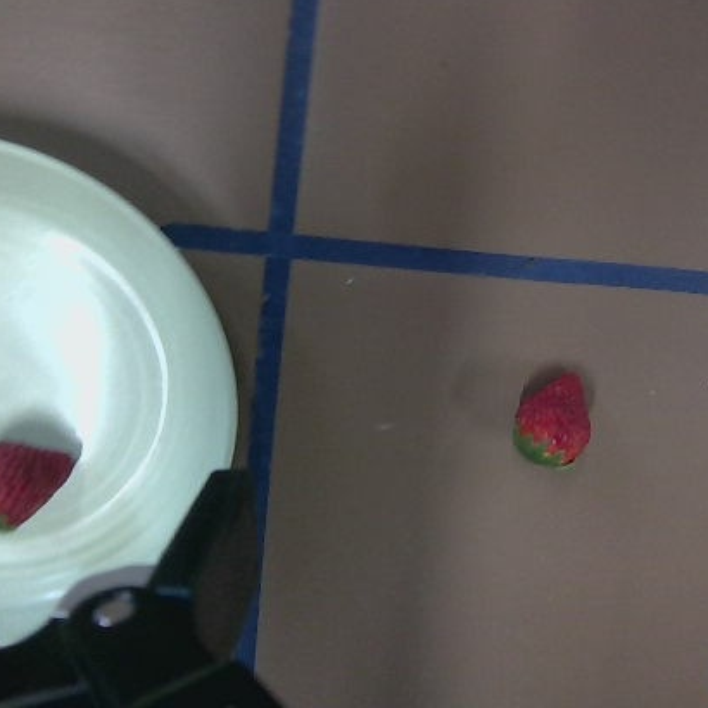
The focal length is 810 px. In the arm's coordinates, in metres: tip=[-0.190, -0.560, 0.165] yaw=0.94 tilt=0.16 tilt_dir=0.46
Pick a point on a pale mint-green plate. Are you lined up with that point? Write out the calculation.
Pale mint-green plate: at (45, 318)
Going straight down, the gripper lands at: (414, 271)
Gap right in the image: about -0.140 m
Gap up in the image: about -0.010 m
Image right, in the arm's axes = (cos(yaw), sin(yaw)) = (cos(0.94), sin(0.94)) = (0.590, 0.808)
Image up, in the arm's axes = (-sin(yaw), cos(yaw)) = (-0.808, 0.590)
Move = gap right * image right + gap up * image up = -0.140 * (0.590, 0.808) + (-0.010) * (-0.808, 0.590) = (-0.075, -0.119) m
Goal = tip + move = (-0.190, -0.560) + (-0.075, -0.119) = (-0.265, -0.679) m
Distance to move = sqrt((-0.075)^2 + (-0.119)^2) = 0.141 m
Lined up (within 0.02 m)? 0.141 >= 0.02, so no
